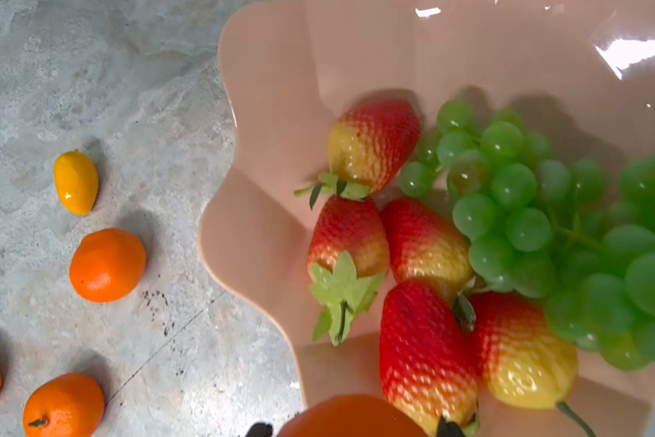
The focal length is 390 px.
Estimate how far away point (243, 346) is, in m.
0.243
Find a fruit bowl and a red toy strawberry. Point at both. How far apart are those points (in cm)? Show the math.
Fruit bowl: pixel (532, 1), depth ≈ 20.3 cm
Red toy strawberry: pixel (427, 243), depth ≈ 19.0 cm
Difference in the image plane ≈ 12.9 cm
Depth difference = 20.3 - 19.0 = 1.3 cm
Total distance = √(difference in the image plane² + depth difference²) = √(12.9² + 1.3²) = 13.0 cm
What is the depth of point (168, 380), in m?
0.250
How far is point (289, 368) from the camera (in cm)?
23.7
